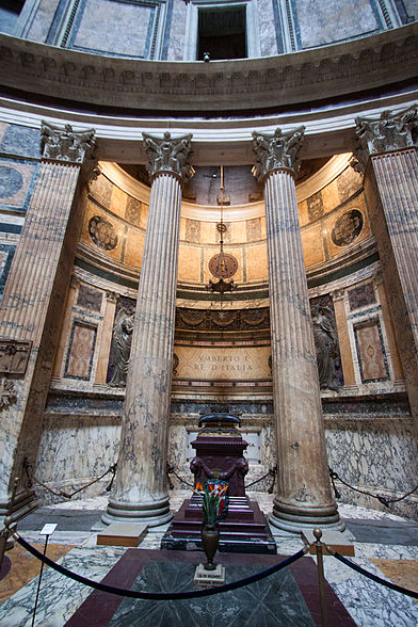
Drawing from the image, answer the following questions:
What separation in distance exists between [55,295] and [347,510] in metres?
7.78

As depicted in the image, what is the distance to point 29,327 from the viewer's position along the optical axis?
6155 millimetres

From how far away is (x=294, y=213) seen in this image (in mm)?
6933

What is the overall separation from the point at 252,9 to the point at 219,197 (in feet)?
19.2

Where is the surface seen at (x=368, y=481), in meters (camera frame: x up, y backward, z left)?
(-3.73, -7.02, -3.54)

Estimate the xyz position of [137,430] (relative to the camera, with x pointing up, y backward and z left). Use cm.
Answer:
(-201, -544, 124)

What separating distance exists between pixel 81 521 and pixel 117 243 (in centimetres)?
758

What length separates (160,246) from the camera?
6.74 m

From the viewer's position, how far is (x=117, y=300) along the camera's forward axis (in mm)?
9572

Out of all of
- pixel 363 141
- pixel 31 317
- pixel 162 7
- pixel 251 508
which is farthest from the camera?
pixel 162 7

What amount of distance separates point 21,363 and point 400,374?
7.81 meters

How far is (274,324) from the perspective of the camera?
619 centimetres

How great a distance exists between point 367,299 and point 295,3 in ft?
31.2

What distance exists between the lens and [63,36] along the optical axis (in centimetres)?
910

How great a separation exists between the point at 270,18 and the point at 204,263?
25.7 ft

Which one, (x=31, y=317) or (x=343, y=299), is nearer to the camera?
(x=31, y=317)

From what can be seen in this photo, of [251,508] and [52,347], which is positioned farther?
[52,347]

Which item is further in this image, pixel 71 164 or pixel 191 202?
pixel 191 202

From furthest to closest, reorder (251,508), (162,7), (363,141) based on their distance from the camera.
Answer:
(162,7)
(363,141)
(251,508)

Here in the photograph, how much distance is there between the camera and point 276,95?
326 inches

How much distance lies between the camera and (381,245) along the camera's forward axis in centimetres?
735

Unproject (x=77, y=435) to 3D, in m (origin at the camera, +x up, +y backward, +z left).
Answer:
(-2.89, -7.49, 3.12)

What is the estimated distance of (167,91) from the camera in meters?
8.45
